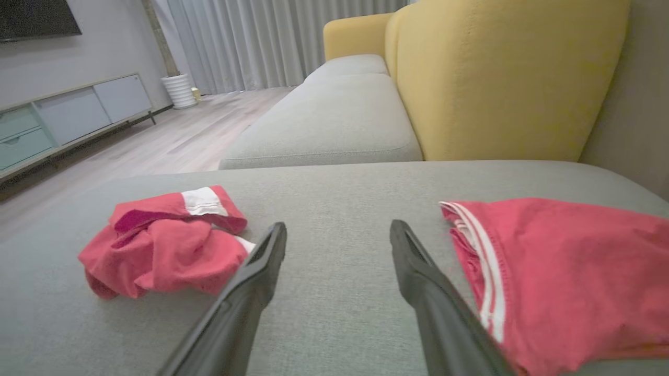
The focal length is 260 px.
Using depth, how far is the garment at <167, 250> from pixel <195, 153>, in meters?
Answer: 1.798 m
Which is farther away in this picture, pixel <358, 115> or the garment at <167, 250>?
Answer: Pixel <358, 115>
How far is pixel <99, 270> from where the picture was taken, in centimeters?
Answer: 21.0 cm
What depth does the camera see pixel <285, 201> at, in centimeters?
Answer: 38.1 cm
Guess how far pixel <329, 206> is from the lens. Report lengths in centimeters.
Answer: 35.8 cm
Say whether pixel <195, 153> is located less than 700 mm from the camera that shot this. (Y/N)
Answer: N
